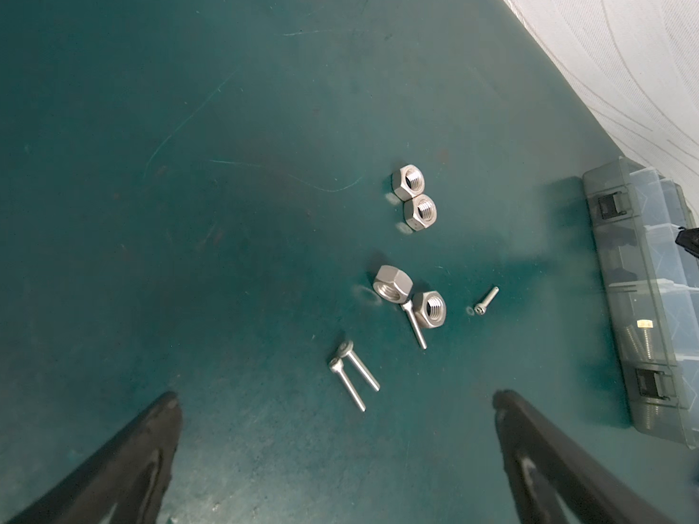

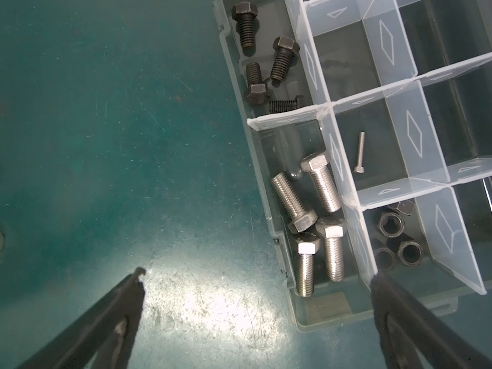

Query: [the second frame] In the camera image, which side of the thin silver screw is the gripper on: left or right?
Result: left
